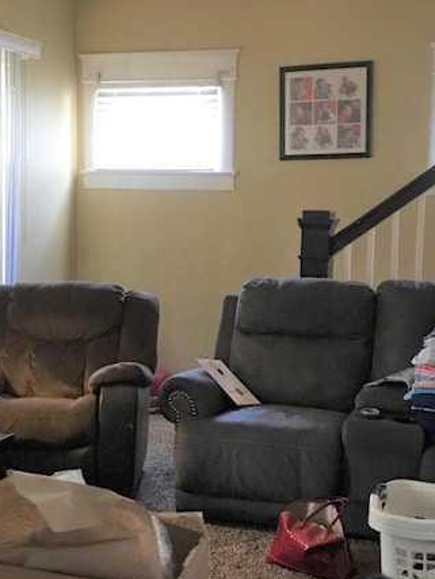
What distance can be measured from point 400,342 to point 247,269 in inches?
79.2

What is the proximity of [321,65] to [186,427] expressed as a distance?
2741 millimetres

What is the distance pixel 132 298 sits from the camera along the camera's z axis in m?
4.42

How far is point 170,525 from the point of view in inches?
44.4

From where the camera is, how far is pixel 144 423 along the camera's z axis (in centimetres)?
400

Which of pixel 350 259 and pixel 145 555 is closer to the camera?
pixel 145 555

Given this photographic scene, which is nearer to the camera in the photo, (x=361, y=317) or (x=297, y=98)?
(x=361, y=317)

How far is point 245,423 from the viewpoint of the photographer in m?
3.73

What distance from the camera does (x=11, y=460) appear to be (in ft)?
12.5

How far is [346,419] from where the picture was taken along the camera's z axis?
12.2 ft

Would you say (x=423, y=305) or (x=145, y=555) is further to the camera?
(x=423, y=305)

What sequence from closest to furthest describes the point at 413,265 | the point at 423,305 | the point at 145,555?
the point at 145,555, the point at 423,305, the point at 413,265

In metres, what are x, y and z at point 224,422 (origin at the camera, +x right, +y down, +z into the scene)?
(0.03, 0.52, 3.76)

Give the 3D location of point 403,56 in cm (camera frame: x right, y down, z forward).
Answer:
(104, -131, 558)

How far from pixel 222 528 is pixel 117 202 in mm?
2860

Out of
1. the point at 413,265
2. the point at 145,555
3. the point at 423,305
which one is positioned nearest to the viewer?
the point at 145,555

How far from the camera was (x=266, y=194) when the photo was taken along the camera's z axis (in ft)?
19.2

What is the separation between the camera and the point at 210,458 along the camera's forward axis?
3730 millimetres

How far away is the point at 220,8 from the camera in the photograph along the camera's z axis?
5827 millimetres

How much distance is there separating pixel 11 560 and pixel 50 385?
330 cm

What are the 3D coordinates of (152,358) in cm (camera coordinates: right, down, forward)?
(-29, 31, 428)

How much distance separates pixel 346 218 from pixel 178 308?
118 cm

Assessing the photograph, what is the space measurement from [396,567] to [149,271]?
337 cm
